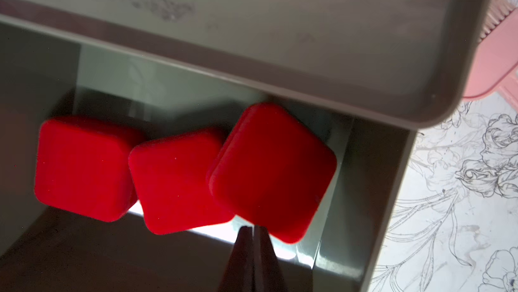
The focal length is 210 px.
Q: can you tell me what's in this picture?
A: three red rounded blocks sit in a grey container with a dark gripper tip pointing at them, next to a pale surface with a floral pattern and something pink at the edge.
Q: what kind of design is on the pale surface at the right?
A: line-drawn flowers and stems
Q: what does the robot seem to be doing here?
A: probably picking up blocks
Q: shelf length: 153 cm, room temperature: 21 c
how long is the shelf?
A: the shelf is 153 cm long.
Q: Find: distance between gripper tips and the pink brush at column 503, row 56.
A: 0.365 meters.
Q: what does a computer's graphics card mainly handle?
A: rendering images and video
